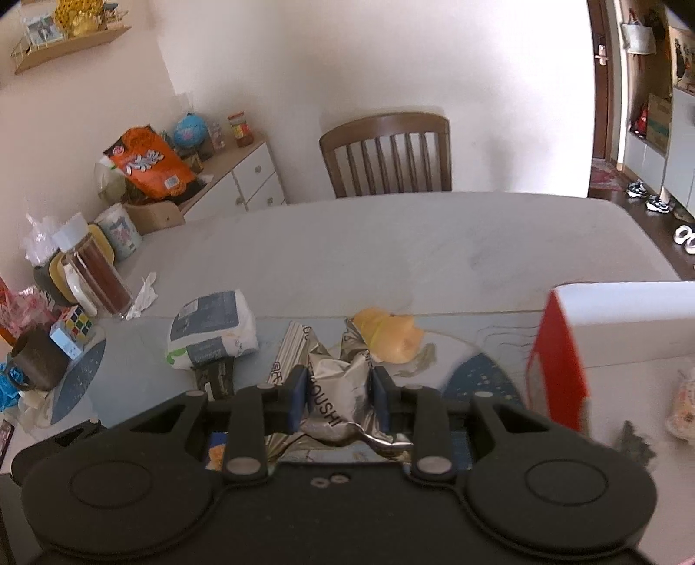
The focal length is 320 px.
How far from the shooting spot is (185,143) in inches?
41.14

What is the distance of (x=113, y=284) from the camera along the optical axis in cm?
47.2

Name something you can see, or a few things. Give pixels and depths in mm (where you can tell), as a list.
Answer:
- jar (100, 278): 447 mm
- open red box (560, 360): 182 mm
- wooden chair (386, 152): 1074 mm
- dark mug (39, 365)
- crumpled silver snack wrapper (339, 387): 128 mm
- puzzle cube (74, 326): 461 mm

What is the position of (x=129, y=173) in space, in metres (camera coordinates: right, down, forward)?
(-0.561, -0.330, 0.680)

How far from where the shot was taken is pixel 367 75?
92.4 cm

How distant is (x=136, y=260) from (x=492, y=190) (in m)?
1.224

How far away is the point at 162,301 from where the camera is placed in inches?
19.76

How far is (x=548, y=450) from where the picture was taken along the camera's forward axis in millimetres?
54

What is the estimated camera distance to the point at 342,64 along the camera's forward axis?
90.7cm

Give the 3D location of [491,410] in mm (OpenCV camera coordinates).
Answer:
(40, 30, 77)

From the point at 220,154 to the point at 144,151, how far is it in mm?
547

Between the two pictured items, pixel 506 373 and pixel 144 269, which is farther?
pixel 144 269

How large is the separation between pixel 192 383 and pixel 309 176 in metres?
1.075

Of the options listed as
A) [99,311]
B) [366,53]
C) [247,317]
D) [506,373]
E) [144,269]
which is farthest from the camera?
[366,53]

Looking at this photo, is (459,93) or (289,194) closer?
(459,93)

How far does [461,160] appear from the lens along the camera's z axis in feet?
3.531

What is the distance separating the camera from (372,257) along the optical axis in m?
0.454

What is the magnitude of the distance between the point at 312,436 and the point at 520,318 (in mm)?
287
